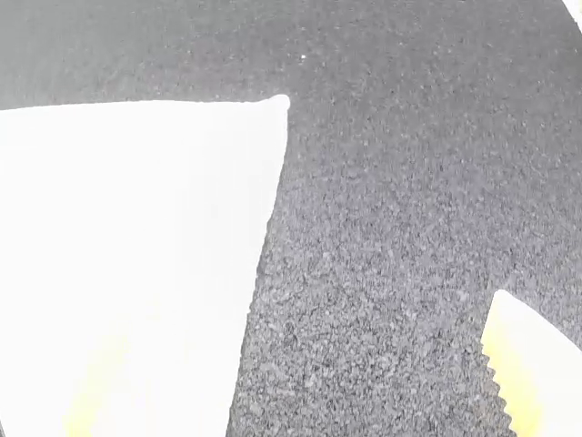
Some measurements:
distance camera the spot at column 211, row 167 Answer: ~10.7 inches
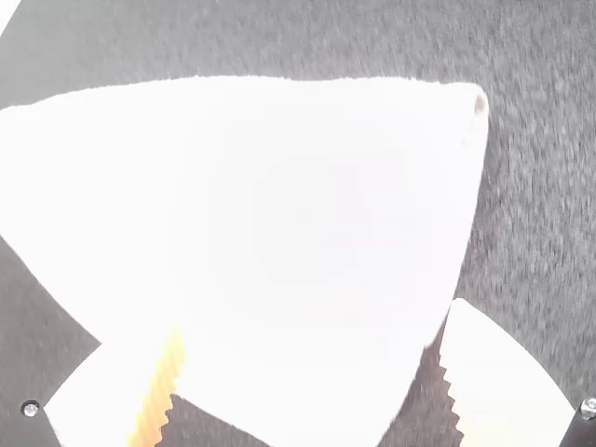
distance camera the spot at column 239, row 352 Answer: ~8.7 inches
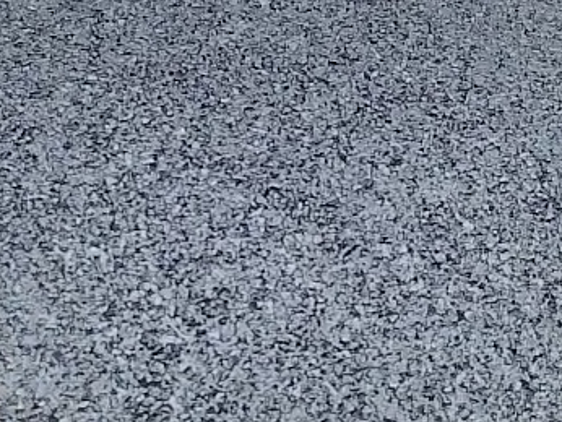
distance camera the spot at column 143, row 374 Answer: ~6.9 inches
